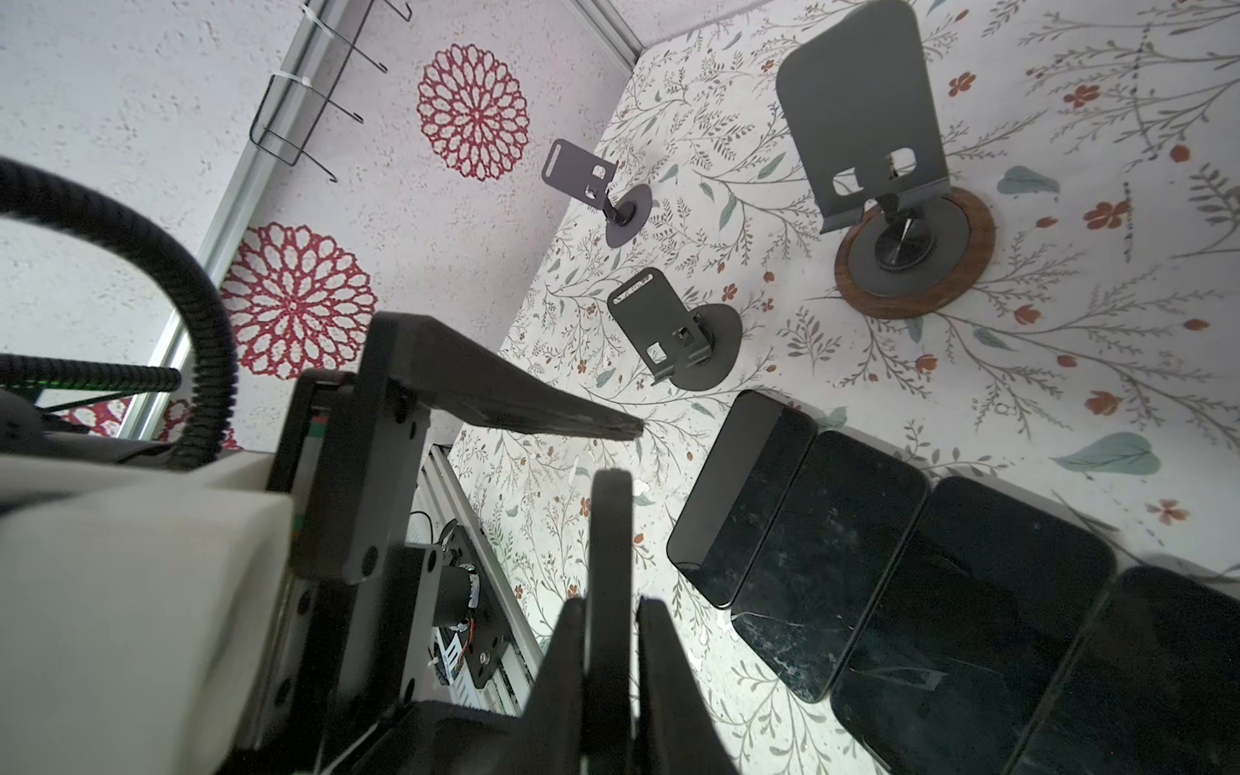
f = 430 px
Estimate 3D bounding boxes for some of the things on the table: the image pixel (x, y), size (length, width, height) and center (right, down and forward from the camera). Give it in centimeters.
gray phone stand: [696, 349], [8.0, 6.1, 9.6], [4.8, -4.8, 37.5] cm

